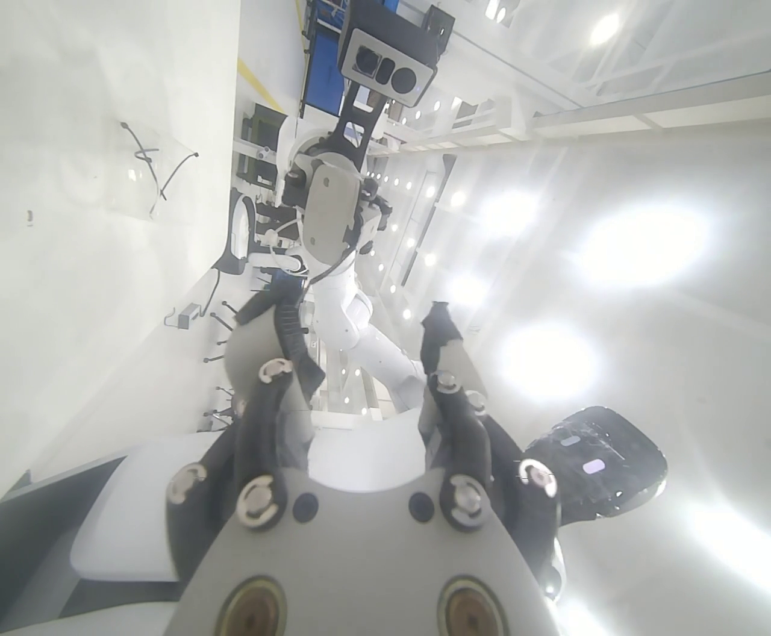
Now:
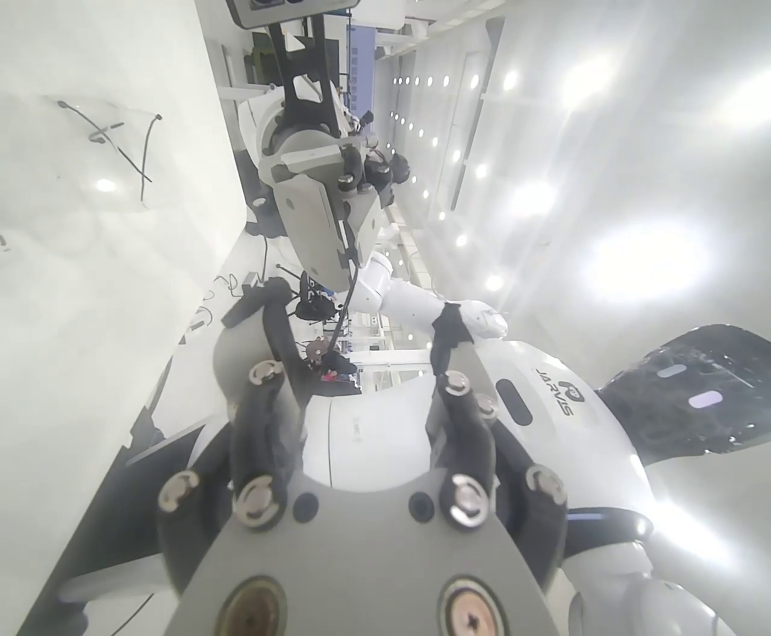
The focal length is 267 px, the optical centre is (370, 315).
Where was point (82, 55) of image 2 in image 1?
[149, 94]
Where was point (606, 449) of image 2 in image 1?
hidden
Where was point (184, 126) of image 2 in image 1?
[201, 162]
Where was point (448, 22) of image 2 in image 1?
[415, 146]
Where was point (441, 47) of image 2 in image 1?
[408, 161]
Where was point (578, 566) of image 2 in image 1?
hidden
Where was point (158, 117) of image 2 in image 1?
[195, 154]
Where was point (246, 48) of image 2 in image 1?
[247, 113]
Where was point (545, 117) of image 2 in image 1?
[480, 232]
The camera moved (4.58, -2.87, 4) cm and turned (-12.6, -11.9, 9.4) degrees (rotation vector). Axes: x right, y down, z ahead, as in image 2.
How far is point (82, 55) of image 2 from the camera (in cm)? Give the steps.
Same point in image 1: (149, 94)
Lens distortion: small
With the camera's turn undone = (149, 94) rotated by (12.6, 11.9, -9.4) degrees = (160, 64)
Shift in x = 160 - 82 = 78 px
Pixels from centre = 160 - 370 = -210 px
Depth = (focal length * move right - pixels from centre * move ahead) / shift = (267 * 4.58 - (-210) * 4) / 78 = (1222.86 - (-840)) / 78 = 2062.86 / 78 = 26.4 cm
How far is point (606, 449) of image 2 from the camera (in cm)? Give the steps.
Same point in image 1: hidden, so can't triangulate
Estimated depth ≈ 32.9 cm
